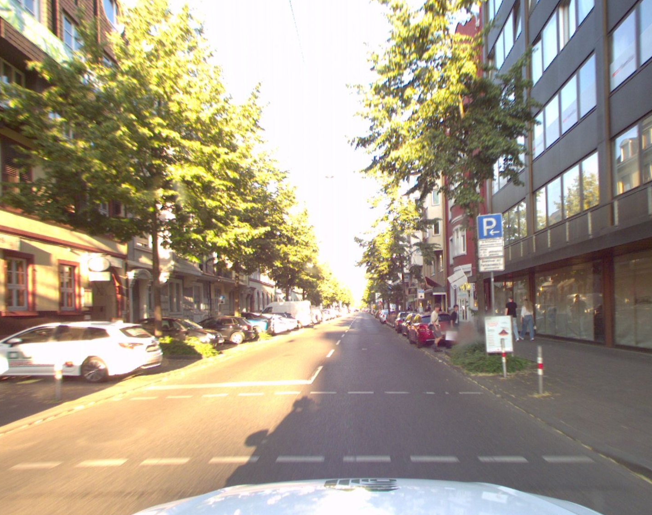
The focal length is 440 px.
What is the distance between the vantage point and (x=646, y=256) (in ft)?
36.9

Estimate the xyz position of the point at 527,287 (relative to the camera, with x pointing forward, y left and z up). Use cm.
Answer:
(1972, -928, -137)

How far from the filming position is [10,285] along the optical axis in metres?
16.6

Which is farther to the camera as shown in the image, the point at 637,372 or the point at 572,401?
the point at 637,372

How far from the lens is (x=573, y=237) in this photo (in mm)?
15256

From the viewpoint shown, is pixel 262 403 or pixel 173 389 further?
pixel 173 389

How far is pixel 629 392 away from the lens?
6840 mm

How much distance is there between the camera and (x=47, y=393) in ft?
30.1

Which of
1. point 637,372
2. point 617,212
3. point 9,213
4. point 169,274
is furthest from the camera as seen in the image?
point 169,274

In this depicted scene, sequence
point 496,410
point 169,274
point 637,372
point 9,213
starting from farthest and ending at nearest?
point 169,274 > point 9,213 > point 637,372 > point 496,410

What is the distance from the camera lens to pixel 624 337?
1219cm

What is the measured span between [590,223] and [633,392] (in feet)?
20.9

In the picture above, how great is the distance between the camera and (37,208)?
14.3 metres

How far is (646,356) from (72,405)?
12.8 meters

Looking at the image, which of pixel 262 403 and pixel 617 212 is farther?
pixel 617 212

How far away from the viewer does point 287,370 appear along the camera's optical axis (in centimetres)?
1160

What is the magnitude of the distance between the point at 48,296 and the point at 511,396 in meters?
17.8

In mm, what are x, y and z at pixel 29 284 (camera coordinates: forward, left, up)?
(17283, 10935, -1071)

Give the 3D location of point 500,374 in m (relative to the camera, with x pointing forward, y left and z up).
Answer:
(9.71, -4.05, -2.65)

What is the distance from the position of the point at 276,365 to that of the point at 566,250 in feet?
30.5

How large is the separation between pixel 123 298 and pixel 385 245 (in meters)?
19.5

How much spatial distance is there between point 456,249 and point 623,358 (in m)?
21.6

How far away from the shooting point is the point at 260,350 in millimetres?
18993
